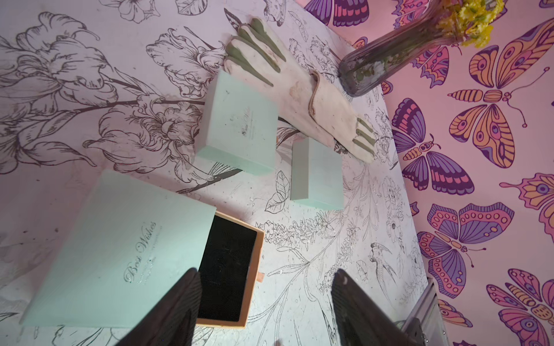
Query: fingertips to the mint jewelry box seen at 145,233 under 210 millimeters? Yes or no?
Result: yes
